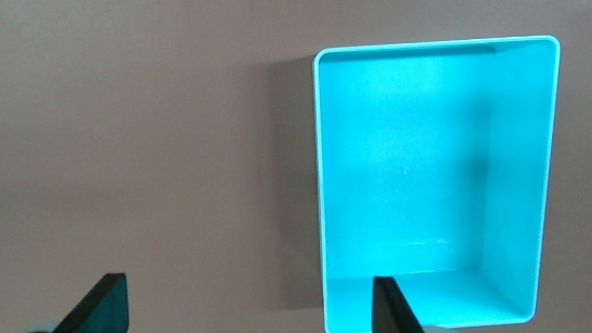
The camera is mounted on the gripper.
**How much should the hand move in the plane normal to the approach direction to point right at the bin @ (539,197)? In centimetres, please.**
right by 29.3 cm and down by 4.2 cm

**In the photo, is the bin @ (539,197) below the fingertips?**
no

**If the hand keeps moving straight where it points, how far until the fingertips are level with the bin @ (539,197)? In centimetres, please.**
28.0 cm

